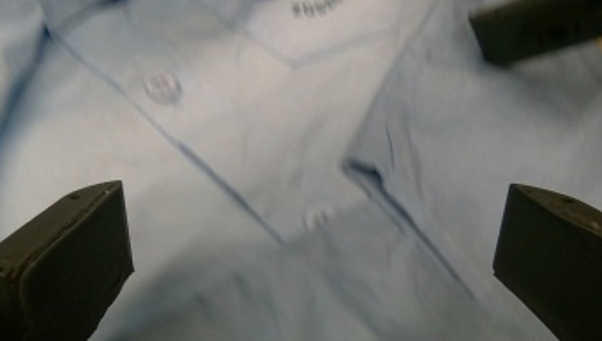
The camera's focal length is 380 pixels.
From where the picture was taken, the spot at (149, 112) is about 134 mm away.
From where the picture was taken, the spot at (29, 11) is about 153 mm away.
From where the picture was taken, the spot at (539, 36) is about 144 mm away.
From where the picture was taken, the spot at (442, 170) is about 134 mm away.
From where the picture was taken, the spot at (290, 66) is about 154 mm away.
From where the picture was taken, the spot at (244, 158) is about 128 mm away.
